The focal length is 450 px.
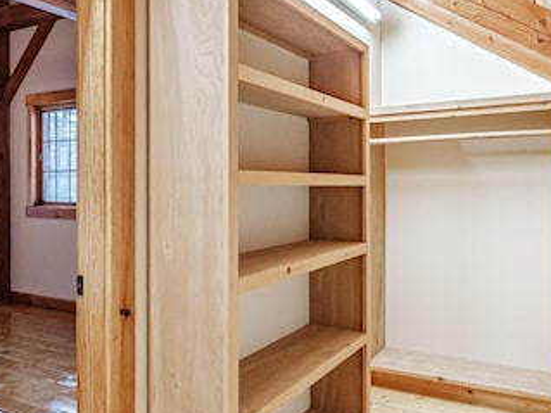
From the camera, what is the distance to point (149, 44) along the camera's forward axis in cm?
147

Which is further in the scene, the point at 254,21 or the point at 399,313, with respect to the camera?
the point at 399,313

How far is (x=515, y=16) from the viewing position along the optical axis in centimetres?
191

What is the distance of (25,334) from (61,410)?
5.70ft

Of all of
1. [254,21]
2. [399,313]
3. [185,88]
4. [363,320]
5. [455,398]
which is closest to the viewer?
[185,88]

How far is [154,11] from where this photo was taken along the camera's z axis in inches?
56.5

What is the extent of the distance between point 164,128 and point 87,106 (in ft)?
0.77

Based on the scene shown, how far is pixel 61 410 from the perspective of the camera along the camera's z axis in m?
2.91

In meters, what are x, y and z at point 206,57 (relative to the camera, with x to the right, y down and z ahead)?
(-0.19, -0.44, 1.34)

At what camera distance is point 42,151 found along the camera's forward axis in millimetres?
5240

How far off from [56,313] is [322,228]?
12.2 feet

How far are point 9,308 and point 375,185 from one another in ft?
13.7

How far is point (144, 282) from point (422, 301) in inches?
86.3

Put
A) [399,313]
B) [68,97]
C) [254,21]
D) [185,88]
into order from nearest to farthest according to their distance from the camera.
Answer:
[185,88], [254,21], [399,313], [68,97]

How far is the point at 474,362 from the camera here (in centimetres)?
289

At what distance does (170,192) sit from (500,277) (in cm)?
229

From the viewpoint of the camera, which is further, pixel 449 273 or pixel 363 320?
pixel 449 273

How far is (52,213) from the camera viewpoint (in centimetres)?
507

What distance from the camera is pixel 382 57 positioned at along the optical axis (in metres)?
3.17

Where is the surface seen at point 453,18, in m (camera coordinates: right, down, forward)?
(1.07, -1.13, 2.46)

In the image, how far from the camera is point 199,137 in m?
1.36

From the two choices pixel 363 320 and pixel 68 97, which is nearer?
pixel 363 320

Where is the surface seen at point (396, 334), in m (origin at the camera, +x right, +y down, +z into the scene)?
(0.90, 0.91, 3.23)
